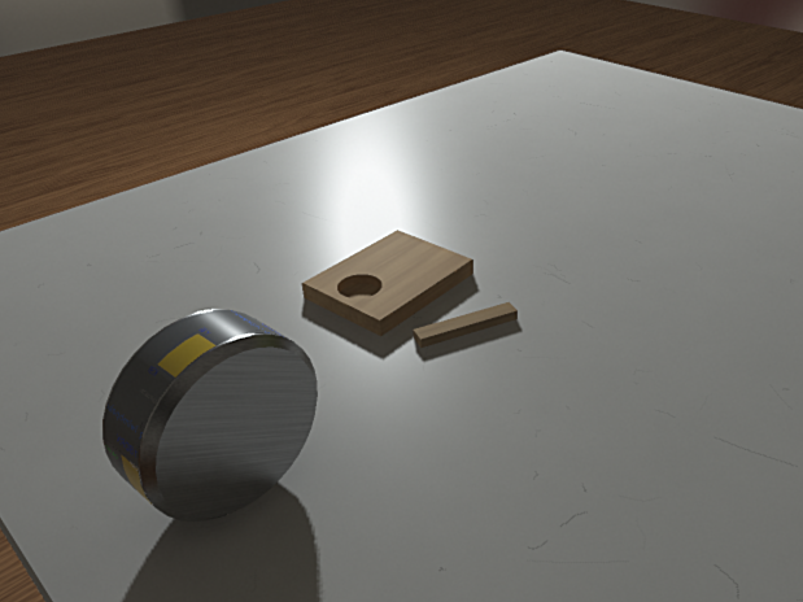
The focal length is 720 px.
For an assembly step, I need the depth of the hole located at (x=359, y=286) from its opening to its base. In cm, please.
0.7
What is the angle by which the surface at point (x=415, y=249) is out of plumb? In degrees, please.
90
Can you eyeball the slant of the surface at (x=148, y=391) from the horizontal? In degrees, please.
38
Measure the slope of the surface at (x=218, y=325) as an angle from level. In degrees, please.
14
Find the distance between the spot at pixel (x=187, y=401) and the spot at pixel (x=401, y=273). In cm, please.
21.0
